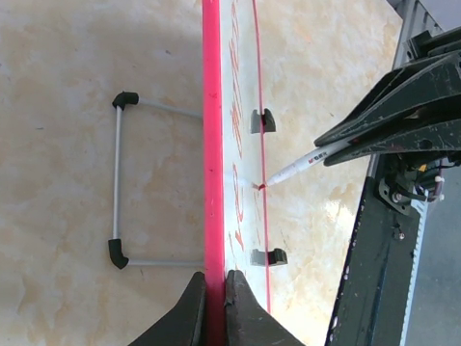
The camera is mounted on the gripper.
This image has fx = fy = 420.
Input: Which way, and how far, should the hand shift sideways to be centered on the marker at pixel (326,150)? Reply in plain English.
Output: Around 8.2 centimeters right.
Input: What forward distance along the tool axis separates the fingertips from the marker at pixel (326,150)? Reply in plain English.
Output: The marker at pixel (326,150) is 16.7 centimeters ahead.
